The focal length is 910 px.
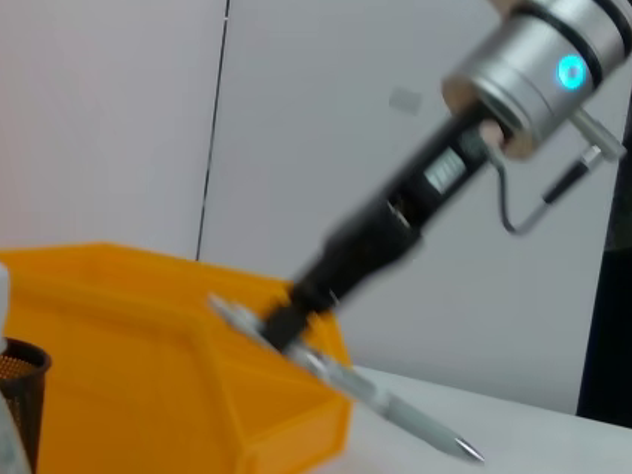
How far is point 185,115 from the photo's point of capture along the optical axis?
0.895 m

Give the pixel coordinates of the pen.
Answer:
[364, 392]

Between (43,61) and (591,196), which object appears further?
(591,196)

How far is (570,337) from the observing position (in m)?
0.847

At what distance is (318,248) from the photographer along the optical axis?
0.922 metres

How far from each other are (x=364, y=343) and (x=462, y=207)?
0.168 m

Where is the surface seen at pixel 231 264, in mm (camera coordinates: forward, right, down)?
(953, -89, 29)

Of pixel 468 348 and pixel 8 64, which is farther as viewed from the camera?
pixel 468 348

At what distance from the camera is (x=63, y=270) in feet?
2.014

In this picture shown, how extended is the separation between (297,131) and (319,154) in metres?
0.033

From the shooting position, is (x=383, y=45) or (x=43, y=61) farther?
(x=383, y=45)

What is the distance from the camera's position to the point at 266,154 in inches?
36.83

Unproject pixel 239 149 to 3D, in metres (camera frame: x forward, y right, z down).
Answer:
(0.944, -0.080, -0.091)

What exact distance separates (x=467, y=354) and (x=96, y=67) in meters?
0.432

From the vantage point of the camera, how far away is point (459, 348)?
879 millimetres

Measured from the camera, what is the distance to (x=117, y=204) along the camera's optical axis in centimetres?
81.2

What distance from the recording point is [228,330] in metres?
0.599

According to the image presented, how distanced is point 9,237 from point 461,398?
0.413m
